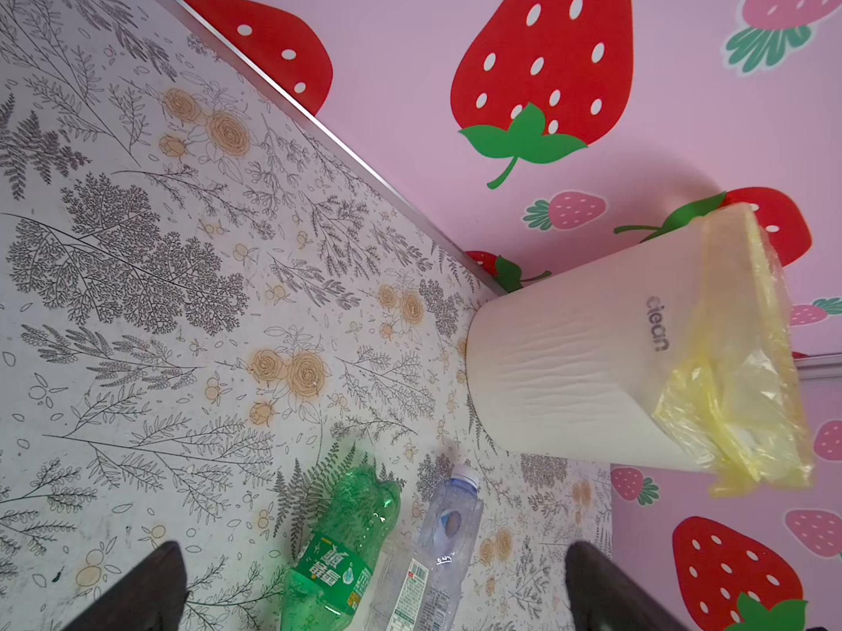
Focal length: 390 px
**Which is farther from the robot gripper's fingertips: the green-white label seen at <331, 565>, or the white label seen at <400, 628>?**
white label

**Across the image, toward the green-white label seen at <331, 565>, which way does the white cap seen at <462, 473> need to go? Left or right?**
left

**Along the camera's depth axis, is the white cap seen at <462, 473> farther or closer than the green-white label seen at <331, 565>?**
farther

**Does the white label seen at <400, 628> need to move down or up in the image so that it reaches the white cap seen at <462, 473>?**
up

